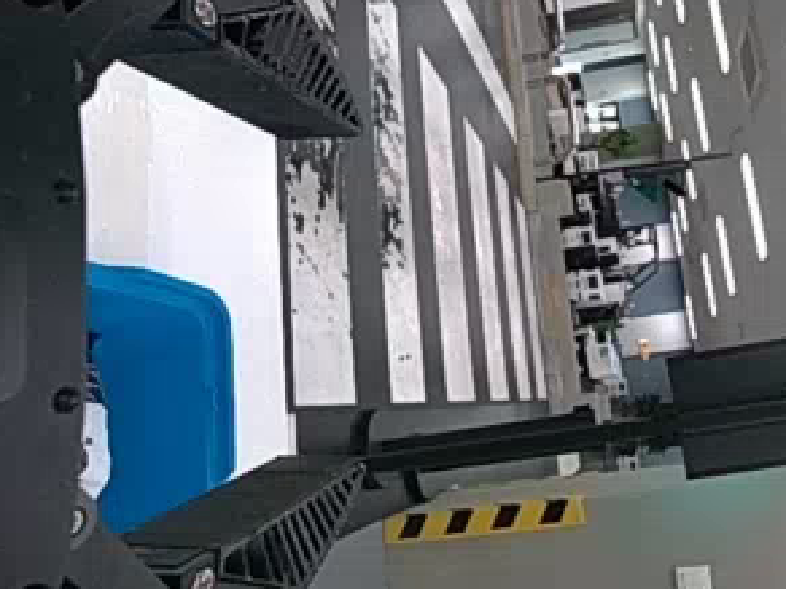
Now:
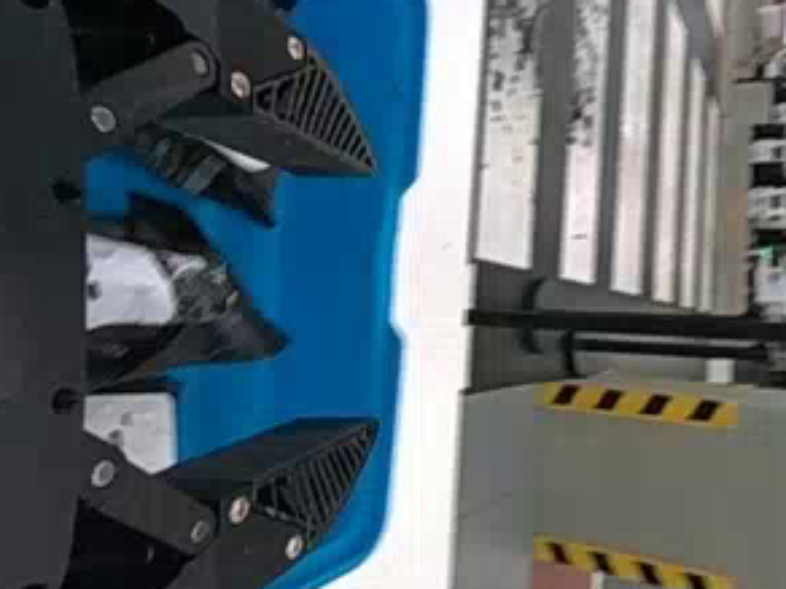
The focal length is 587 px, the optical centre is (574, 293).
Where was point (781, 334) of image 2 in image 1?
[605, 436]
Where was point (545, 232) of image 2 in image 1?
[367, 362]
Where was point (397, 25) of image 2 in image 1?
[198, 344]
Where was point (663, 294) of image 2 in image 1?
[500, 393]
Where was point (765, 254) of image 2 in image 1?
[591, 331]
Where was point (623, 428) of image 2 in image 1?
[478, 549]
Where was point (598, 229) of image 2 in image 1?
[422, 346]
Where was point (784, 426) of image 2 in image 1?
[628, 510]
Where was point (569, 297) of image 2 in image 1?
[403, 422]
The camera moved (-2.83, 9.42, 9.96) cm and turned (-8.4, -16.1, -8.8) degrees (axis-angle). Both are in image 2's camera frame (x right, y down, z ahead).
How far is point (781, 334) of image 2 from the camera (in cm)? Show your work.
Same point in image 1: (605, 436)
Lens distortion: small
Corrected for the turn = (605, 436) rotated by (8.4, 16.1, 8.8) degrees = (757, 368)
Parallax in y = 368 - 334 = 34 px
Pixels from centre = 368 - 293 = 75 px
Depth = (focal length × move down - pixels from centre × move ahead) / parallax = (587 × 9.42 - 75 × 9.96) / 34 = (5529.54 - 747) / 34 = 4782.54 / 34 = 140.7 cm
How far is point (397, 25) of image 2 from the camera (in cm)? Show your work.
Same point in image 1: (198, 344)
Lens distortion: small
Corrected for the turn = (198, 344) rotated by (8.4, 16.1, 8.8) degrees = (402, 217)
Parallax in y = 217 - 25 = 192 px
Pixels from centre = 217 - 293 = -76 px
Depth = (focal length × move down - pixels from centre × move ahead) / parallax = (587 × 9.42 - (-76) × 9.96) / 192 = (5529.54 - (-756.96)) / 192 = 6286.5 / 192 = 32.7 cm
